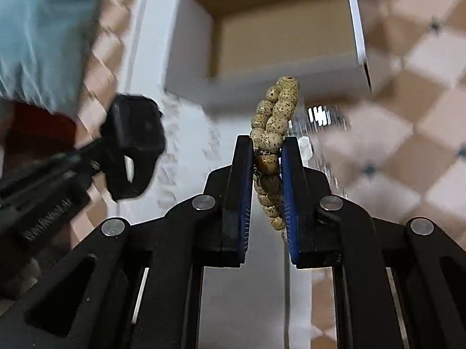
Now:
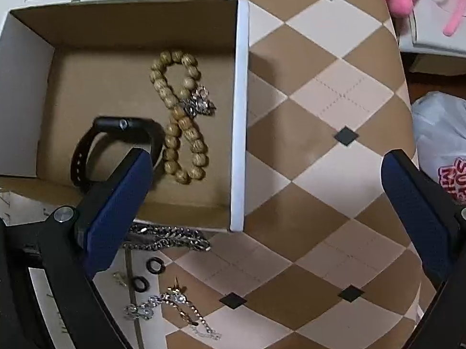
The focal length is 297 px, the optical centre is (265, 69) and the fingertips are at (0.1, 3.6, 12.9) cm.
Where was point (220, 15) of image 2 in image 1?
out of view
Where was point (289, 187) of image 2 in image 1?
[402, 73]
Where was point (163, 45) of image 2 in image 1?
out of view
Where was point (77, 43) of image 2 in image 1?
[229, 9]
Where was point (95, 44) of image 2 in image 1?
[244, 6]
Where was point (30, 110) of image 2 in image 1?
[201, 57]
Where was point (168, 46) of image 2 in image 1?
out of view
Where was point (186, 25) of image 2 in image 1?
out of view
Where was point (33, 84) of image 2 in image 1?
[203, 42]
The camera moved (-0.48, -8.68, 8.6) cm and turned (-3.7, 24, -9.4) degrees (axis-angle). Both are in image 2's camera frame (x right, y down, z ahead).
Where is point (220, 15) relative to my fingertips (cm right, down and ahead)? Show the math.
Same point in image 1: out of view, so can't triangulate
Estimated depth ≈ 17.3 cm
Right of the camera = (x - centre x) · depth / focal length = (220 - 265) · 17.3 / 297 = -2.6 cm
Down from the camera = (y - centre y) · depth / focal length = (15 - 69) · 17.3 / 297 = -3.1 cm
From the fingertips = (right, down, depth) - fingertips = (-2.6, -3.1, 17.3) - (0.1, 3.6, 12.9) = (-2.7, -6.7, 4.4) cm
Between the fingers? no
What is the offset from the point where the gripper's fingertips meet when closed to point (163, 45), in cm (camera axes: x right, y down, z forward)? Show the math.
Same point in image 1: out of view, so can't triangulate
Estimated depth ≈ 21.0 cm
Right of the camera ≈ -7.5 cm
Down from the camera ≈ -1.8 cm
From the fingertips = (right, down, depth) - fingertips = (-7.5, -1.8, 21.0) - (0.1, 3.6, 12.9) = (-7.6, -5.4, 8.1) cm
Between the fingers? no
